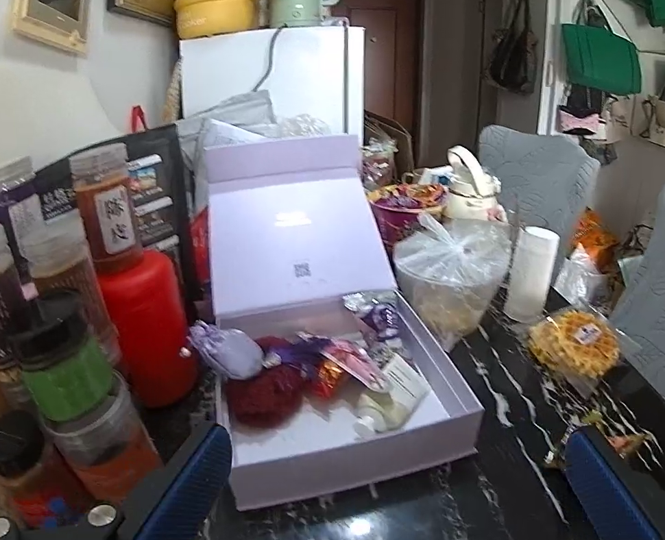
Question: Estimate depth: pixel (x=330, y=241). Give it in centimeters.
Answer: 54.6 cm

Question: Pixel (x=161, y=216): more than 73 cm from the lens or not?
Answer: no

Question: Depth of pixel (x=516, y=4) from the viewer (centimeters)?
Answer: 193.8 cm

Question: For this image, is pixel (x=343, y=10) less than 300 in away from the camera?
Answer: yes

